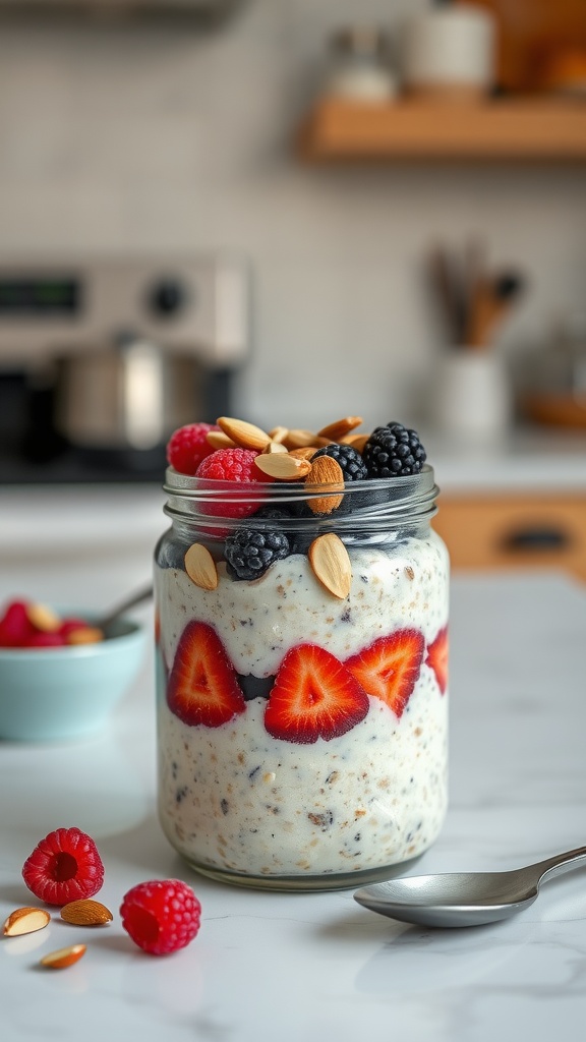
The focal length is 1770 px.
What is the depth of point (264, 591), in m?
0.468
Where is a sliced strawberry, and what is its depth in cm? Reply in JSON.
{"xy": [203, 680], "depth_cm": 48.2}
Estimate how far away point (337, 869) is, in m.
0.481
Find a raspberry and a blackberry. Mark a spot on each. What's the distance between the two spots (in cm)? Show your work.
Raspberry: at (64, 867), depth ≈ 48.1 cm
Blackberry: at (256, 546), depth ≈ 46.7 cm
Difference across the image ≈ 10.2 cm
Depth difference = 48.1 − 46.7 = 1.4 cm
Straight-line distance = √(difference across the image² + depth difference²) = √(10.2² + 1.4²) = 10.3 cm
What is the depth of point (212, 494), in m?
0.478
